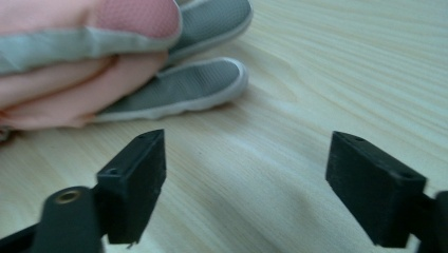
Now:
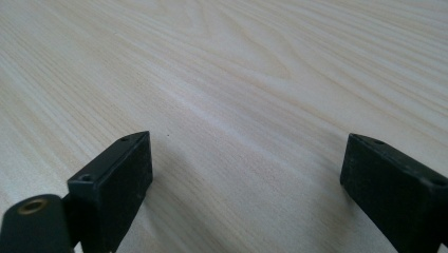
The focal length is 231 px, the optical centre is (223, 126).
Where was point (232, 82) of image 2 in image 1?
[249, 107]
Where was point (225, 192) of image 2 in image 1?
[248, 197]
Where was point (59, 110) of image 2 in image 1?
[114, 136]
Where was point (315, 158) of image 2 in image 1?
[319, 168]
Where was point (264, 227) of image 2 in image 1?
[280, 224]
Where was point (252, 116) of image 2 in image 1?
[266, 135]
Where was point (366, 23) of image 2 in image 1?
[361, 49]
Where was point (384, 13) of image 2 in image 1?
[377, 39]
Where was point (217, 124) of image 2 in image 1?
[238, 143]
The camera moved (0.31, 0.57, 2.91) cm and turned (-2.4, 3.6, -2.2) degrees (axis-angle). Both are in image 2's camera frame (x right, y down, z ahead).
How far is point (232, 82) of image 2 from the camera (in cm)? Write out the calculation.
Same point in image 1: (249, 107)
Lens distortion: small
Corrected for the turn = (249, 107) rotated by (2.4, -3.6, 2.2) degrees = (235, 98)
Disparity in y = 98 - 82 = 16 px
Pixels from centre = 98 - 126 = -28 px
Depth = (focal length * move down - pixels from centre * move ahead) / disparity = (231 * 0.57 - (-28) * 2.91) / 16 = (131.67 - (-81.48)) / 16 = 213.15 / 16 = 13.3 cm
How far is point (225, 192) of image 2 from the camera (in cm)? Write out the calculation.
Same point in image 1: (248, 197)
Lens distortion: small
Corrected for the turn = (248, 197) rotated by (2.4, -3.6, 2.2) degrees = (231, 187)
Disparity in x = 231 - 225 = 6 px, too small to triangulate
Estimated depth: about 9.9 cm
